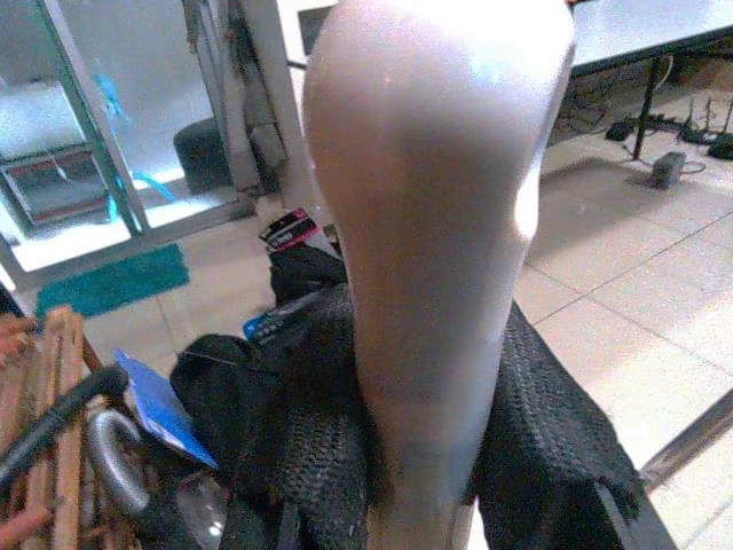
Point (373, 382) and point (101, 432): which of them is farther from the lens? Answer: point (101, 432)
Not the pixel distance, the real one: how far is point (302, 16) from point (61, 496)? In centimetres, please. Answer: 128.3
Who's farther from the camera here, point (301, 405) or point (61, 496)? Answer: point (61, 496)
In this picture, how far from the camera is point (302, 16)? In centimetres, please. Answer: 131.8
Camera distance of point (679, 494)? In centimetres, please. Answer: 80.4
